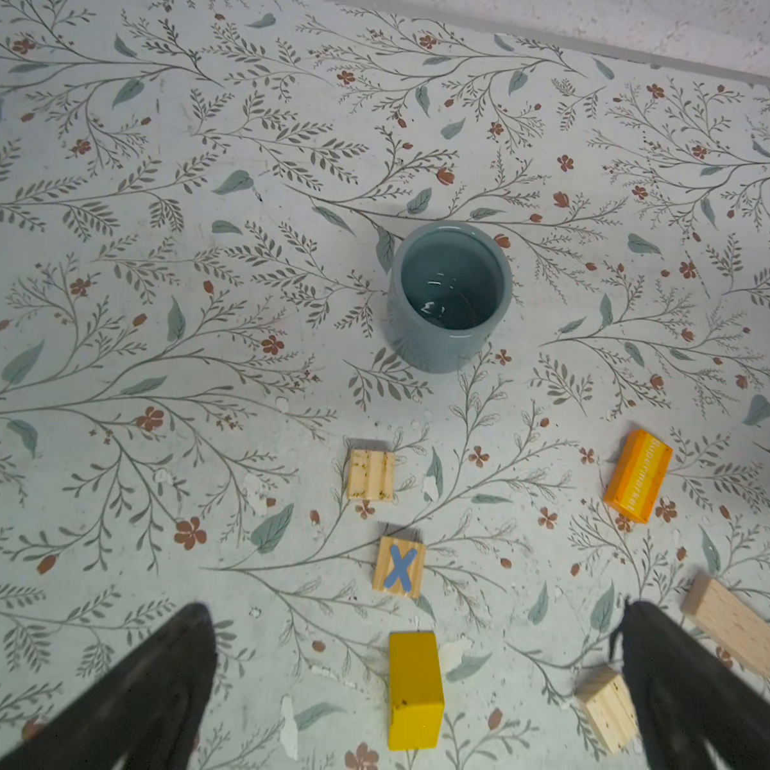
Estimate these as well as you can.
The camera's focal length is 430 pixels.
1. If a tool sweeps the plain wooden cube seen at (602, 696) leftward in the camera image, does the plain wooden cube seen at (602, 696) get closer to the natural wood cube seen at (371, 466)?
yes
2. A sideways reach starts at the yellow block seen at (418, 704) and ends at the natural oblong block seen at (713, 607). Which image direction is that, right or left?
right
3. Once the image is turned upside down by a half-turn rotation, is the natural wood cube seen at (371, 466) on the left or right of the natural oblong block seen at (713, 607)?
right
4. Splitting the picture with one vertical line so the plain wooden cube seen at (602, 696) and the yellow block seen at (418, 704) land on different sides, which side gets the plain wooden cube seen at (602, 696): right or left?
right
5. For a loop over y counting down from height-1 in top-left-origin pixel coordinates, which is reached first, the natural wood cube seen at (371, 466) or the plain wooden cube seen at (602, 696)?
the plain wooden cube
